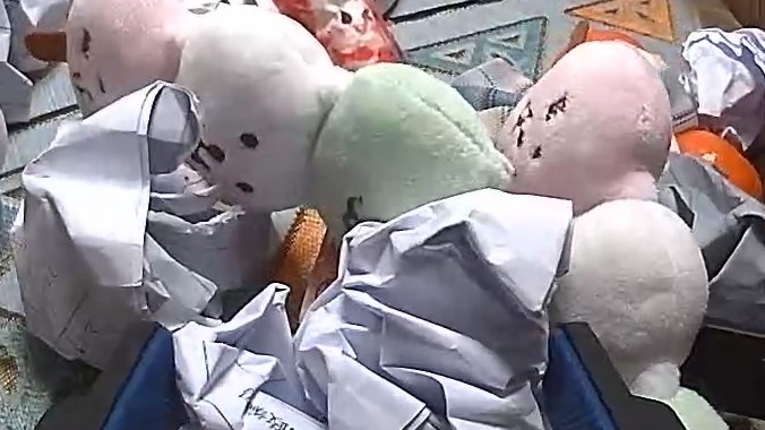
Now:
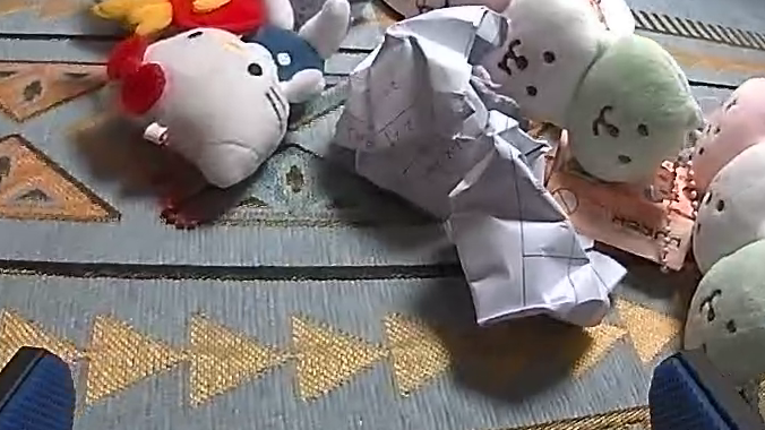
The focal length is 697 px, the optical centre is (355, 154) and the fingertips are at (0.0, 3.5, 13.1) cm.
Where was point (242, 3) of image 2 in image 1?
out of view
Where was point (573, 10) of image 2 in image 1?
[268, 56]
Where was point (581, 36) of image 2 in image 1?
[290, 94]
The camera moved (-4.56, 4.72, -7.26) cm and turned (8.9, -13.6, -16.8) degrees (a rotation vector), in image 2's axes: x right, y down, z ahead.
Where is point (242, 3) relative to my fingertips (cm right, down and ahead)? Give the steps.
Same point in image 1: out of view, so can't triangulate
Depth ≈ 24.8 cm
Right of the camera = (x - centre x) × depth / focal length = (242 - 355) × 24.8 / 697 = -4.0 cm
Down from the camera = (y - centre y) × depth / focal length = (3 - 154) × 24.8 / 697 = -5.4 cm
Offset = (right, down, depth) - fingertips = (-4.0, -5.4, 24.8) - (0.0, 3.5, 13.1) = (-4.0, -8.9, 11.7) cm
Is that point where the fingertips would close? no
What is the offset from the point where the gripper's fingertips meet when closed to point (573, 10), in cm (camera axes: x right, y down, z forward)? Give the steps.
Same point in image 1: (268, 56)
Lens distortion: small
Without the rotation = (268, 56) rotated by (-8.9, 13.6, 16.8) degrees = (448, 167)
Shift in y = 167 - 10 = 157 px
Pixels from centre = 167 - 154 = 13 px
Depth = (focal length × move down - pixels from centre × move ahead) / shift = (697 × 4.72 - 13 × (-7.26)) / 157 = (3289.84 - (-94.38)) / 157 = 3384.22 / 157 = 21.6 cm
Right of the camera ≈ 7.1 cm
Down from the camera ≈ -4.7 cm
Offset = (right, down, depth) - fingertips = (7.1, -4.7, 21.6) - (0.0, 3.5, 13.1) = (7.1, -8.2, 8.5) cm
Is that point where the fingertips would close? no
